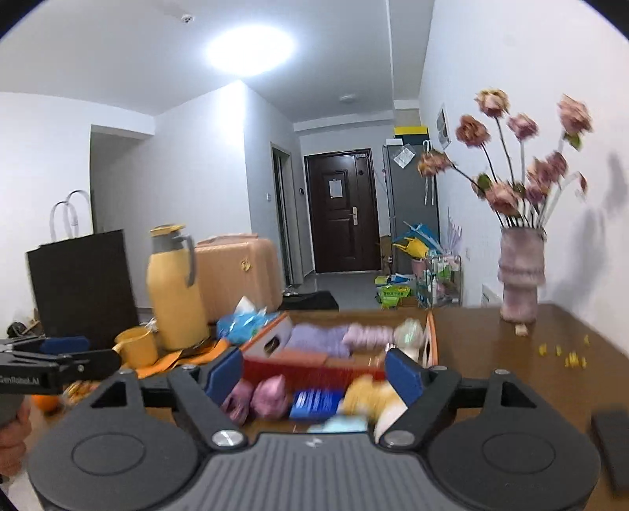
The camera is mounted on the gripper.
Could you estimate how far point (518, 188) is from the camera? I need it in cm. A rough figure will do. 50 cm.
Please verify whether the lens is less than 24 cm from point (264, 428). No.
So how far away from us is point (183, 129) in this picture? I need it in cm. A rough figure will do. 290 cm.
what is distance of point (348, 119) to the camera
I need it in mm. 4181 mm.
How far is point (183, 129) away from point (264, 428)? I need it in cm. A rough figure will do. 359 cm.
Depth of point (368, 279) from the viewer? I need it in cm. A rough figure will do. 438 cm.
